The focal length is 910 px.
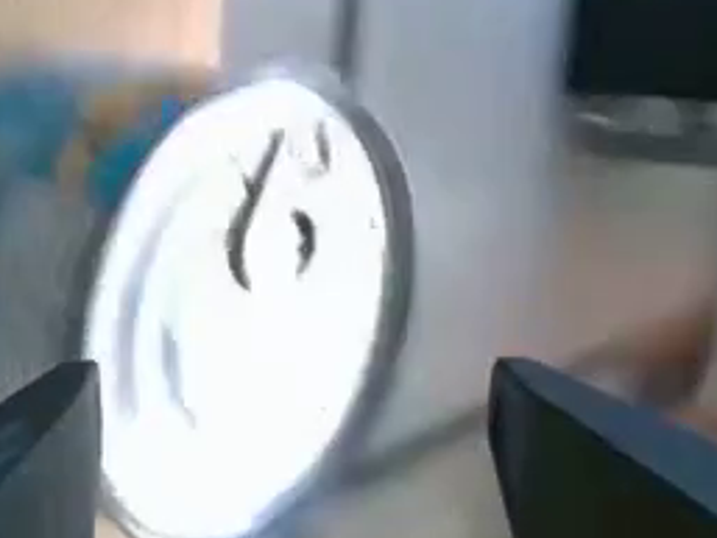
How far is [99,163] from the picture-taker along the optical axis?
0.432 feet

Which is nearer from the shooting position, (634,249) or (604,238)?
(604,238)

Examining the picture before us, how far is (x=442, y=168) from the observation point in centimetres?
214.2

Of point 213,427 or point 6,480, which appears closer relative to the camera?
point 6,480

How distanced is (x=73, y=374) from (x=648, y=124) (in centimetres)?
271.9

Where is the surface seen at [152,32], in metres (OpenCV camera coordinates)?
(-0.048, -0.054, 0.203)

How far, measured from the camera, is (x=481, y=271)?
2.422 meters

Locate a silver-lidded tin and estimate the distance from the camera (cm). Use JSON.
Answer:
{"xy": [249, 308], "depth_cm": 15.0}

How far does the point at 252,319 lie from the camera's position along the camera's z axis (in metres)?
0.150

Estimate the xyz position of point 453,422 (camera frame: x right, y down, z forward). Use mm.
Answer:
(251, 425, 2599)

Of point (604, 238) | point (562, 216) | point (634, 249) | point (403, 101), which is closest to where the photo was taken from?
point (403, 101)

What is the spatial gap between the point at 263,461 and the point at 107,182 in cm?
6.1

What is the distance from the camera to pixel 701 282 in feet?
13.550

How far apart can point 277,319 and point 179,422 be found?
26mm

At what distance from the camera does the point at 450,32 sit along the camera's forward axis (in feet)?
6.741

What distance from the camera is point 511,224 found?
8.245 feet

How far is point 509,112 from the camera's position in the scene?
2.373 meters

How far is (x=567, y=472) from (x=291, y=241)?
76 mm
